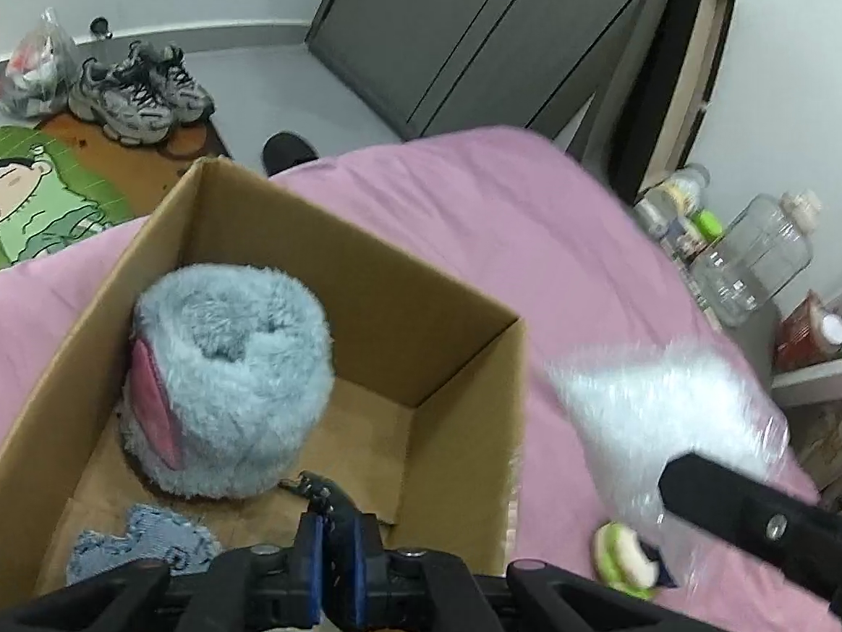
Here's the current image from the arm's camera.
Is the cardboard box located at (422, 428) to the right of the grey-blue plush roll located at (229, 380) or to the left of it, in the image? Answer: right
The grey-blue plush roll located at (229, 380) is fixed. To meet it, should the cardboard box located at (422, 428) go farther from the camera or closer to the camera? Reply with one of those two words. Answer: closer
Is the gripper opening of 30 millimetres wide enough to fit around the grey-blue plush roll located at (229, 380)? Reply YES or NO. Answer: NO.
